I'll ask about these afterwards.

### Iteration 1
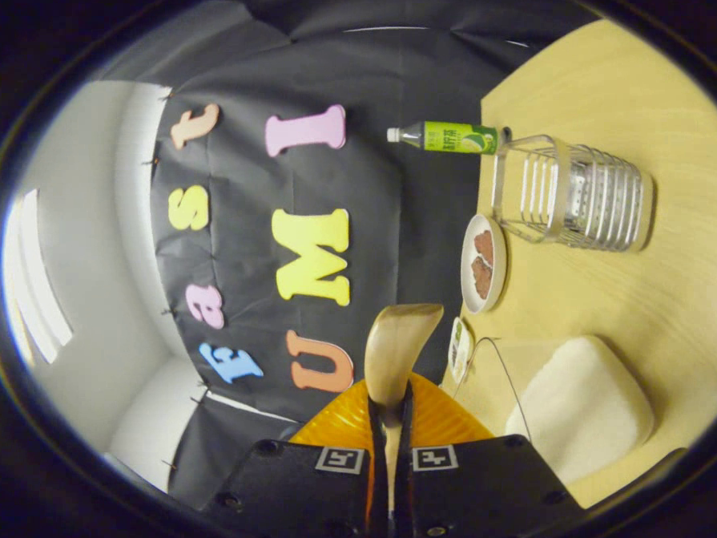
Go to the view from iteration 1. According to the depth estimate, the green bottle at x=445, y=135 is 37.4 cm from the camera.

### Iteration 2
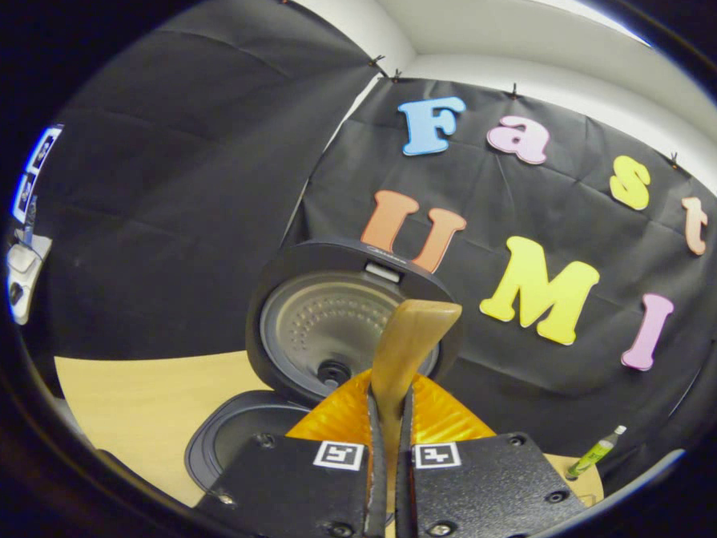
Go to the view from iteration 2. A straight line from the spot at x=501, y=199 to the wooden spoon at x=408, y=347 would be 82.9 cm long.

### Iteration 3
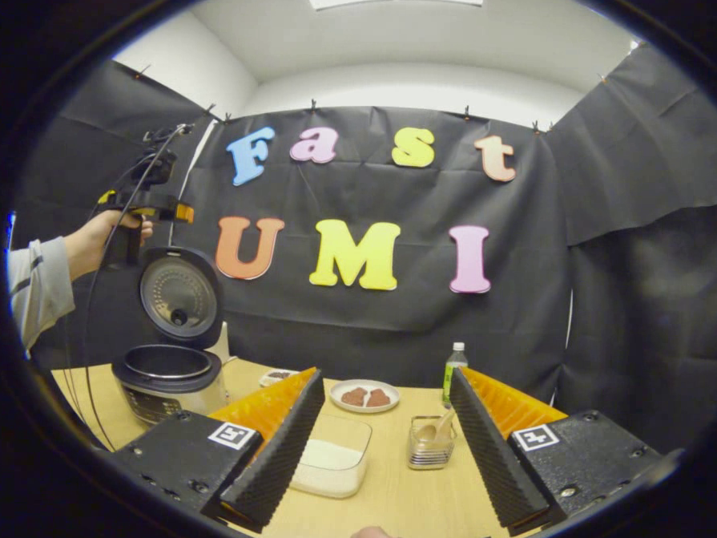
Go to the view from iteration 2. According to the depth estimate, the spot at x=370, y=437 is 8.1 cm from the camera.
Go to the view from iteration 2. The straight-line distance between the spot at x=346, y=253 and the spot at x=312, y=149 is 94.4 cm.
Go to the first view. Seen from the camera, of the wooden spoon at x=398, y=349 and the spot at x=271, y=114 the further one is the spot at x=271, y=114.
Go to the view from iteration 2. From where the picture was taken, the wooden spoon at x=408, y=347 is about 11.2 cm away.
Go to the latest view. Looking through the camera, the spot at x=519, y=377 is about 80.8 cm away.
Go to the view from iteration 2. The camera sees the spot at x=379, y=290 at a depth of 23.0 cm.
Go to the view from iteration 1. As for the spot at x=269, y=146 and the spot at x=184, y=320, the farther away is the spot at x=184, y=320.
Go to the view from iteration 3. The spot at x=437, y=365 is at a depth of 90.5 cm.
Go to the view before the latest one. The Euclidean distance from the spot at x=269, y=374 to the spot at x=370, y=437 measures 23.4 cm.
